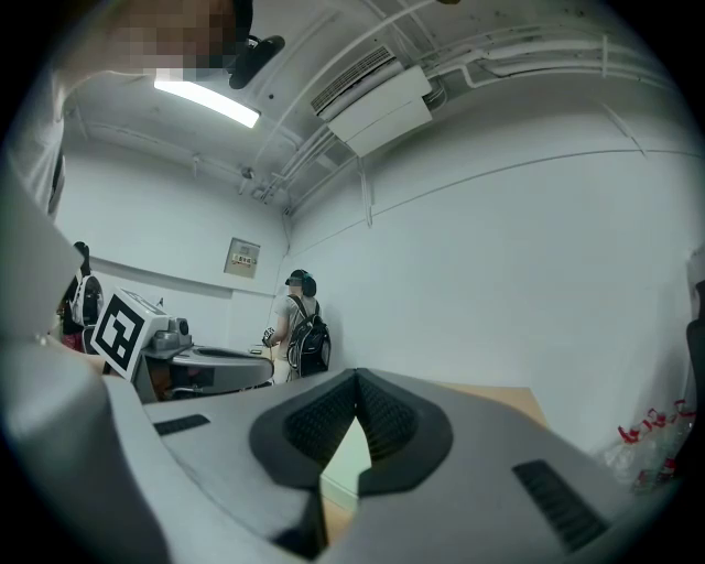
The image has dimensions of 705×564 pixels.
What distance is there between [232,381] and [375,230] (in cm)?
160.3

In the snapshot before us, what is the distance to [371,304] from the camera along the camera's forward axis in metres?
1.43

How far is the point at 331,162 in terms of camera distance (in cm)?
208.1

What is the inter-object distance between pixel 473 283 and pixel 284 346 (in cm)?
139.0

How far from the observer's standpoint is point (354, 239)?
5.745 feet

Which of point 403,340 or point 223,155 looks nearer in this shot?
point 403,340

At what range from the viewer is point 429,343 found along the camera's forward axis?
1.05m

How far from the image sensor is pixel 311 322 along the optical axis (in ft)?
3.88

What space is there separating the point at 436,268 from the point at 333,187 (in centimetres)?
200.9

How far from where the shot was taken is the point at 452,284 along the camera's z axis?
102.4 cm

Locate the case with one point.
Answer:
(348, 463)

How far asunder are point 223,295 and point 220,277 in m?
0.28

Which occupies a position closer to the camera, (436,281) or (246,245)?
(436,281)

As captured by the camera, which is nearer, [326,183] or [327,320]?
[327,320]

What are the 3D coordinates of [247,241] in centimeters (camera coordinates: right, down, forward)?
(-176.5, -67.8, 238.7)

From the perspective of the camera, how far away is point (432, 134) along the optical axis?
1.33 m

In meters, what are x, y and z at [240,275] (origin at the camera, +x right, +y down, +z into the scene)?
(-1.784, -0.117, 2.279)

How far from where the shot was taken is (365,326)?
56.36 inches
